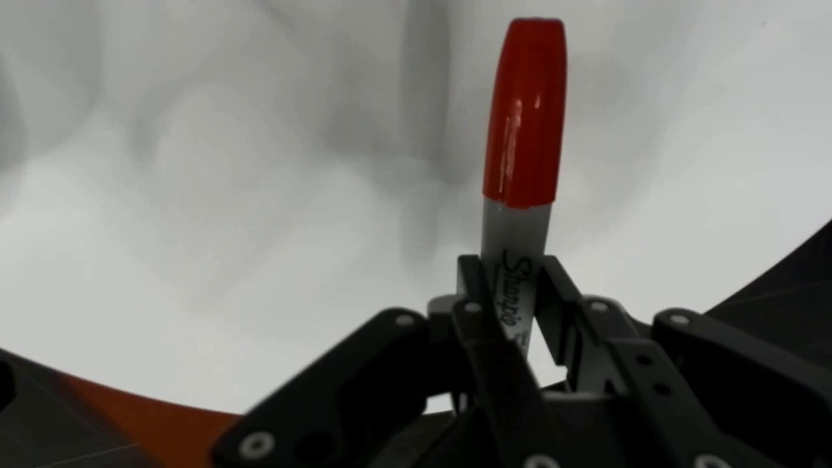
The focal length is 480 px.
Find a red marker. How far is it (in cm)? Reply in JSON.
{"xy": [530, 83], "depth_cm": 13.4}
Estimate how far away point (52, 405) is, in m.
1.36
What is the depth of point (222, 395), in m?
0.33
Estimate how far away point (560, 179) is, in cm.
23.9
